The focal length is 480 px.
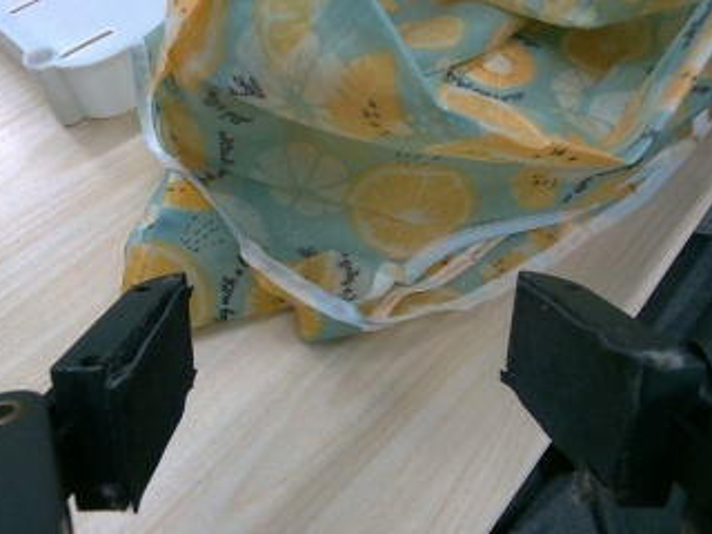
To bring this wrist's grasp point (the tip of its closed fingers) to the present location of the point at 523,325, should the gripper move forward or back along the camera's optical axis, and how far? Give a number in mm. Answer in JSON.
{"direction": "back", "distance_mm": 19}

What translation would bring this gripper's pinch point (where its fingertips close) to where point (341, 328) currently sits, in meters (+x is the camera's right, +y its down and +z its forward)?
(-0.005, 0.015, 0.065)

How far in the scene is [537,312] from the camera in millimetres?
90

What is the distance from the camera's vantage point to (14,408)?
0.063 metres

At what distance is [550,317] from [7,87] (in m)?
0.305

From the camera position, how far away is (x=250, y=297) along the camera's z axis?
0.600 feet

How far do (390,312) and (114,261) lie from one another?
0.396 feet

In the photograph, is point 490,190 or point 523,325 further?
point 490,190

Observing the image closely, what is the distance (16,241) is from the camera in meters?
0.203

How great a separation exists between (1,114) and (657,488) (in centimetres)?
31.1

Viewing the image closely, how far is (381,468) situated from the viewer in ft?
0.553

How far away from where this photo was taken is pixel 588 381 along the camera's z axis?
7.8 cm

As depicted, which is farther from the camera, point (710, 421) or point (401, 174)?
point (401, 174)

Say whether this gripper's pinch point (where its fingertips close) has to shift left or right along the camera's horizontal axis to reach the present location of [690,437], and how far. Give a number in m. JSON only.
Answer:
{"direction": "right", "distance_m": 0.045}

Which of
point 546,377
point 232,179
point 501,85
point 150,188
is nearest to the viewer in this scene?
point 546,377

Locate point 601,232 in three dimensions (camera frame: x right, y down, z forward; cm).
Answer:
(11.2, -1.6, 23.1)

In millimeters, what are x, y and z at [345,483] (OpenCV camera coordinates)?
(-4, 74, 165)

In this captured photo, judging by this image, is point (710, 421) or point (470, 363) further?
point (470, 363)

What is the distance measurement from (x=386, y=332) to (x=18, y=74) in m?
0.256

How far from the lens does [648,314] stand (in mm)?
279

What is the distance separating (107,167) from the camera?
0.229m

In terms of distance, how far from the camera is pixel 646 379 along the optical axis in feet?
0.224

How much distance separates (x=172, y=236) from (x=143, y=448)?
10.9cm

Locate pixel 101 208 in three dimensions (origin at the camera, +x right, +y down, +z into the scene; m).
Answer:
(-0.119, -0.028, 0.216)

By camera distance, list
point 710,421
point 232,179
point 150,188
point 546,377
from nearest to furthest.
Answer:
point 710,421 → point 546,377 → point 232,179 → point 150,188

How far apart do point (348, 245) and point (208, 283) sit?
5.4 cm

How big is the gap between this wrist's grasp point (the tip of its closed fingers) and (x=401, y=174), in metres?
0.068
